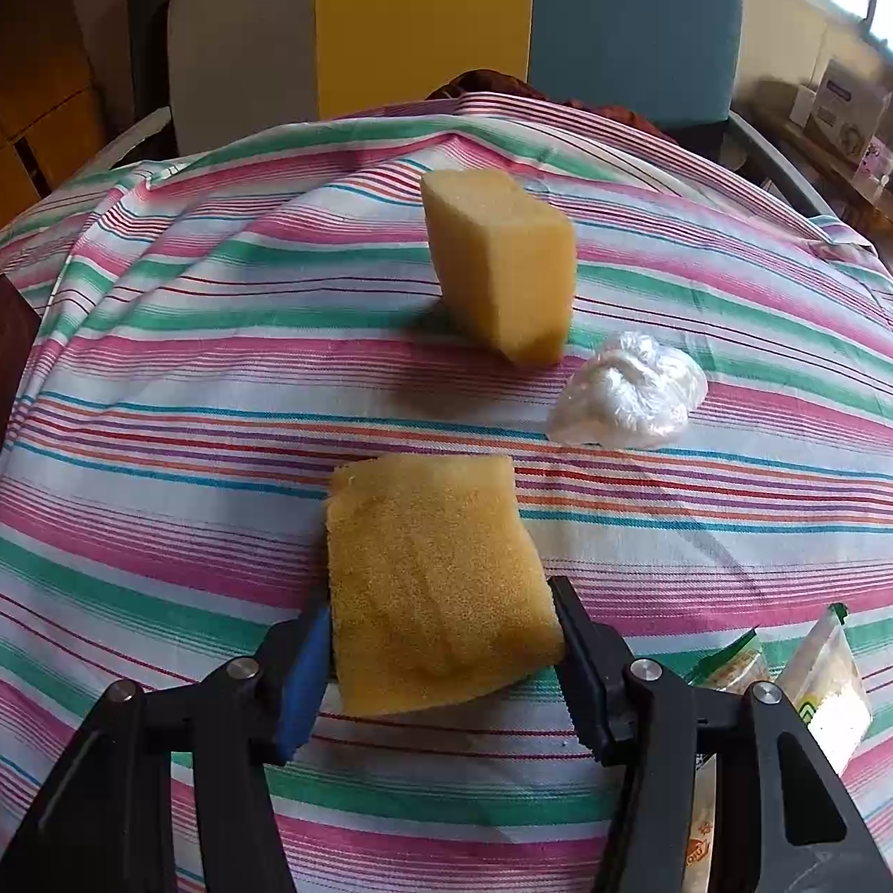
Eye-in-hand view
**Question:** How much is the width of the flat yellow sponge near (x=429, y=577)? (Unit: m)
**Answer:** 0.054

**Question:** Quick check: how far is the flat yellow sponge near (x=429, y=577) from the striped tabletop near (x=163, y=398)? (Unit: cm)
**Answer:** 14.4

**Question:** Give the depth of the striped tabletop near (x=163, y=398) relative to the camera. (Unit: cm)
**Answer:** 16.0

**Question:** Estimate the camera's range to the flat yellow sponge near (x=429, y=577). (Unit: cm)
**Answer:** 10.4

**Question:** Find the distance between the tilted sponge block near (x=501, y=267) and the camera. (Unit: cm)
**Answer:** 12.2

